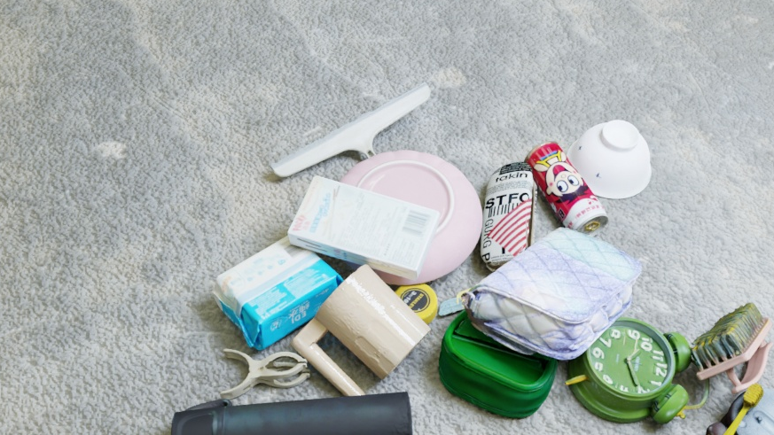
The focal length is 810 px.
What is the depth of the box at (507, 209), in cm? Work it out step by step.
Endpoints: (510, 163), (501, 265)
Actual size ≈ 13.1 cm
Apparent size = √((510 − 501)² + (265 − 163)²) = 102 px
Distance from the camera = focal length × actual size ÷ apparent size = 810 × 13.1 ÷ 102 = 104.0 cm
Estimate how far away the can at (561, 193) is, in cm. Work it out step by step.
Endpoints: (537, 146), (593, 232)
Actual size ≈ 13.3 cm
Apparent size = √((593 − 537)² + (232 − 146)²) = 103 px
Distance from the camera = focal length × actual size ÷ apparent size = 810 × 13.3 ÷ 103 = 104.6 cm
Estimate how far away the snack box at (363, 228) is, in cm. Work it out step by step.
Endpoints: (298, 208), (428, 247)
Actual size ≈ 15.5 cm
Apparent size = √((428 − 298)² + (247 − 208)²) = 136 px
Distance from the camera = focal length × actual size ÷ apparent size = 810 × 15.5 ÷ 136 = 92.3 cm
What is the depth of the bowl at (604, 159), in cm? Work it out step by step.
Endpoints: (591, 127), (638, 193)
Actual size ≈ 11.0 cm
Apparent size = √((638 − 591)² + (193 − 127)²) = 81 px
Distance from the camera = focal length × actual size ÷ apparent size = 810 × 11.0 ÷ 81 = 110.0 cm
